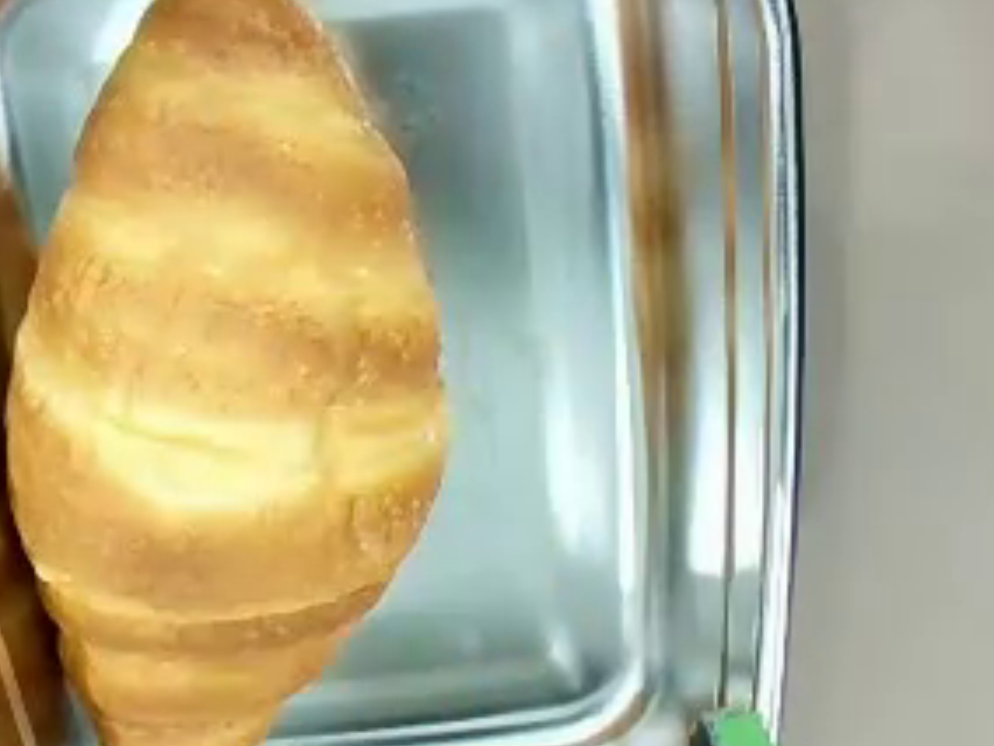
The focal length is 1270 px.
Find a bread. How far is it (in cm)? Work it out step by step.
Pixel: (225, 411)
Edge pixels: (10, 386), (440, 364)
Size in pixels = sqrt((440 - 10)^2 + (386 - 364)^2) = 431 px
Real size: about 6.3 cm
Distance from the camera = focal length * real size / size in pixels = 1270 * 6.3 / 431 = 18.6 cm
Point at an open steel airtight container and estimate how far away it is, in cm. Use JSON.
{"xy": [743, 253], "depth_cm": 16.6}
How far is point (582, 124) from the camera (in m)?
0.20
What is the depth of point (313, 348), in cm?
17.4
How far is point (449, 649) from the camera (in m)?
0.24
